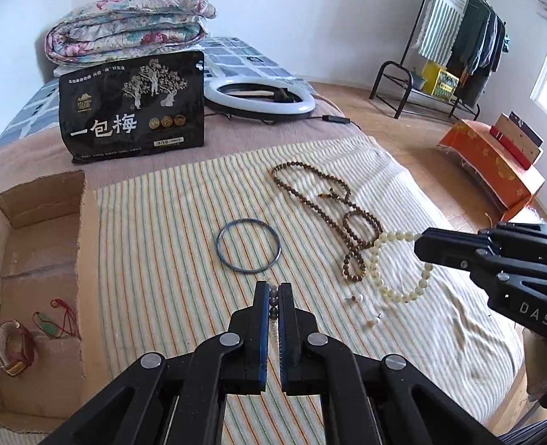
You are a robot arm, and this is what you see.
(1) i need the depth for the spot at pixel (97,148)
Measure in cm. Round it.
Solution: It's about 31 centimetres away.
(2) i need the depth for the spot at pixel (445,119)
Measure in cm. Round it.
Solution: It's about 205 centimetres away.
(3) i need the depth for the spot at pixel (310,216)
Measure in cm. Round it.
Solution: It's about 31 centimetres away.
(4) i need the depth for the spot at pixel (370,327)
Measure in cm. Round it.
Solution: It's about 23 centimetres away.
